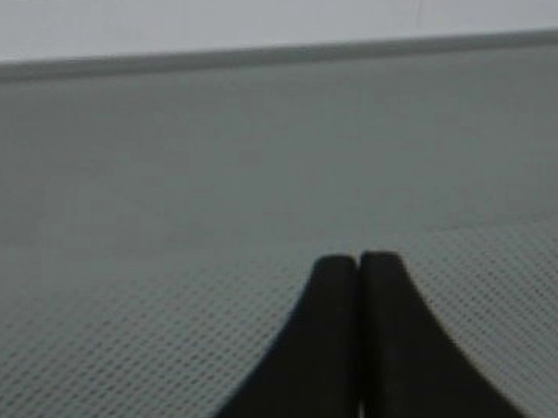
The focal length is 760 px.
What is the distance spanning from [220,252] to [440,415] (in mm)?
53

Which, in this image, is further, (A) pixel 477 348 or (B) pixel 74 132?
(A) pixel 477 348

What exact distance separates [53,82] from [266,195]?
0.034 meters

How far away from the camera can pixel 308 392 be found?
8.1cm

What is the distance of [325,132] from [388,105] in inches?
0.42

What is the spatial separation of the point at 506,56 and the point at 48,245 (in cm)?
7.3

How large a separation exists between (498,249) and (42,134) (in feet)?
0.254

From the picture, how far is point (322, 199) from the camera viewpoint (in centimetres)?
11.9

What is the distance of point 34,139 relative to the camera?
4.14 inches

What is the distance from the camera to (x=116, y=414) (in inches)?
5.13

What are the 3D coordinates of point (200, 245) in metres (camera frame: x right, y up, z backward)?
(-0.012, -0.005, -0.118)

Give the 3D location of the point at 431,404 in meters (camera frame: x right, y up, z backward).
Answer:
(0.015, -0.020, -0.077)

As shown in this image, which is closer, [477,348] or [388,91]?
[388,91]

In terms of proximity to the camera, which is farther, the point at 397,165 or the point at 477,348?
the point at 477,348

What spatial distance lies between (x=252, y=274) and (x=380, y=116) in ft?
0.106

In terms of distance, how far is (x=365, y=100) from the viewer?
0.369ft

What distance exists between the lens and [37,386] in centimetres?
12.5

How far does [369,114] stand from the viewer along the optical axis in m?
0.114

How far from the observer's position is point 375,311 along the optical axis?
9.9 centimetres

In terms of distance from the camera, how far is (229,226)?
11.8 cm

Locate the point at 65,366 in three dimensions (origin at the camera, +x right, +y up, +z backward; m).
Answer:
(-0.032, -0.024, -0.124)
